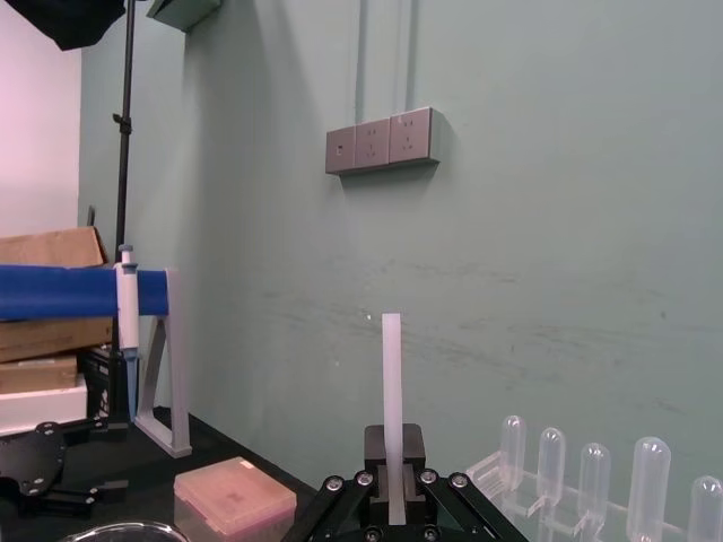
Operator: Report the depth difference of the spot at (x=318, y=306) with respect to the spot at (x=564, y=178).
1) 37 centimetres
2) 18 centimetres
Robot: 1) 37 centimetres
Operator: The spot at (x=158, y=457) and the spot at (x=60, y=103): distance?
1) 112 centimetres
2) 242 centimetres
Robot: 2) 242 centimetres
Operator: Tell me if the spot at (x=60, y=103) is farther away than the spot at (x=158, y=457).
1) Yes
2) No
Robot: 1) Yes
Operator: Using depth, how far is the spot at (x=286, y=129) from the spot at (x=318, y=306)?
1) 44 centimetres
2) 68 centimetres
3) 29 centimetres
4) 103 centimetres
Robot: 1) 44 centimetres
